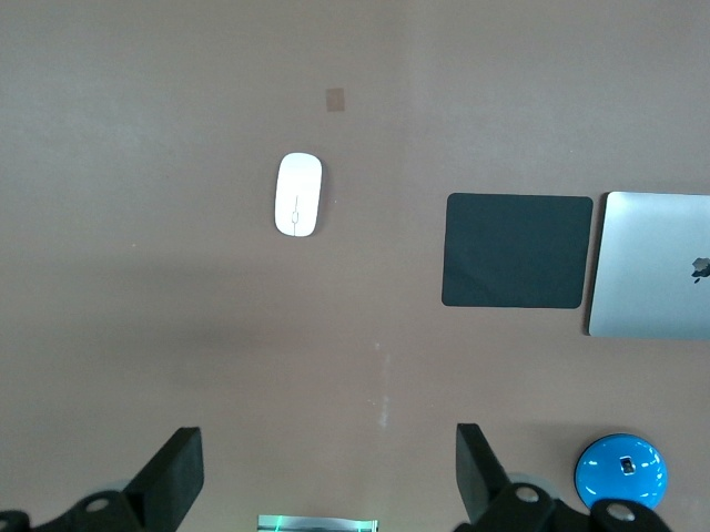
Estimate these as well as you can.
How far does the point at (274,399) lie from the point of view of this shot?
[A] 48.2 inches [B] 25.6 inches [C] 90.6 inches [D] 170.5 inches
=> B
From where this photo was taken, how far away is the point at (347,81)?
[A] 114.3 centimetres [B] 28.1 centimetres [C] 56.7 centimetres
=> C
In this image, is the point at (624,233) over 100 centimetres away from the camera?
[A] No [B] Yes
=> A
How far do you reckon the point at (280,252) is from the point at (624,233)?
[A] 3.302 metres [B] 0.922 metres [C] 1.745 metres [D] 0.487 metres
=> D
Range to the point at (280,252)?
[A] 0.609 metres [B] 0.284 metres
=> A
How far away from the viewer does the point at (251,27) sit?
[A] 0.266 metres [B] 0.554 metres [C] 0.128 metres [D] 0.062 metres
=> B
